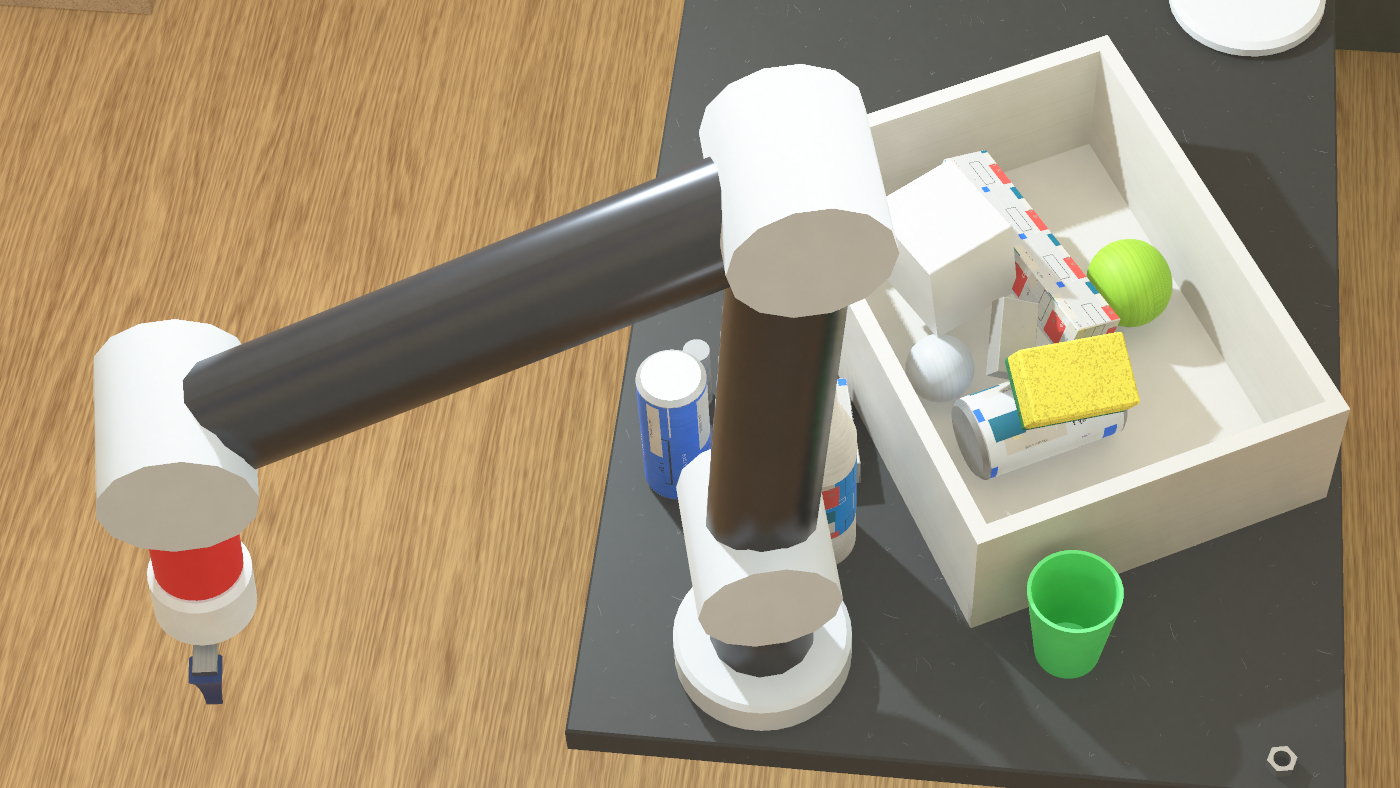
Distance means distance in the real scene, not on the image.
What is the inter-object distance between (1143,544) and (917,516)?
0.173 metres

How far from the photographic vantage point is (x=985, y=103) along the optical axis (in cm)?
223.3

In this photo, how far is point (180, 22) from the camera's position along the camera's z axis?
3.573m

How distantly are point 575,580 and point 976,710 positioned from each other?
109.3cm

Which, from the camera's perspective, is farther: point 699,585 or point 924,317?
point 924,317

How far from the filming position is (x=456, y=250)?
3.343 m

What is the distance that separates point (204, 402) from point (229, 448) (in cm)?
3.2

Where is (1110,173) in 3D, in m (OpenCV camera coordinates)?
(0.343, -0.184, 2.306)

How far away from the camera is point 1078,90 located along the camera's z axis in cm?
226.7

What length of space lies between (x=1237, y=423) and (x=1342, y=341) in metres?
1.103

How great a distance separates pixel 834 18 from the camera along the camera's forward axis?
7.966ft

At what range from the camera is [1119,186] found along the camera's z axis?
2296 mm

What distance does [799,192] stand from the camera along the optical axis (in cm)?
155.9

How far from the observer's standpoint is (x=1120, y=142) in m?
2.260

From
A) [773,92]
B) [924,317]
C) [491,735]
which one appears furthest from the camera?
[491,735]

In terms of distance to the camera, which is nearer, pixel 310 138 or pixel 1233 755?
pixel 1233 755

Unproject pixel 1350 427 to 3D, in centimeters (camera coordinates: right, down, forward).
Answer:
(74.1, 3.8, 314.7)

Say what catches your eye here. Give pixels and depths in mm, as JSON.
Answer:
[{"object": "box", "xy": [1041, 261], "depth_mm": 2151}, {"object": "cup", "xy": [1072, 610], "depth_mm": 2057}]
